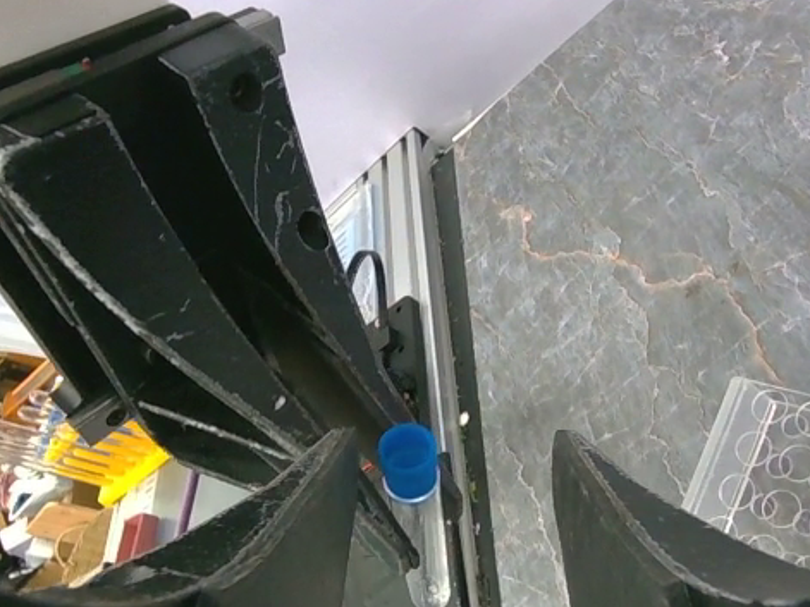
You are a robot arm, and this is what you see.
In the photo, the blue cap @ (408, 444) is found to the left of the gripper.
